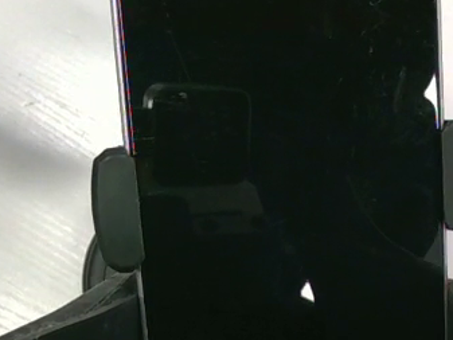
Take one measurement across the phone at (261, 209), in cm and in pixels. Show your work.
Actual size ≈ 6.6 cm
Endpoints: (141, 214), (441, 204)
Size in pixels = √((441 − 141)² + (214 − 204)²) = 300 px
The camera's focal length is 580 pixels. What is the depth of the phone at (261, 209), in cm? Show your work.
Distance = focal length × actual size ÷ size in pixels = 580 × 6.6 ÷ 300 = 12.8 cm
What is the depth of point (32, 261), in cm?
33.5
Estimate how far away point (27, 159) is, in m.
0.342
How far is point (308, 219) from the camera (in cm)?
12.7
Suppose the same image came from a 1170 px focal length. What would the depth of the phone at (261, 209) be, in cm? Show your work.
Distance = focal length × actual size ÷ size in pixels = 1170 × 6.6 ÷ 300 = 25.7 cm
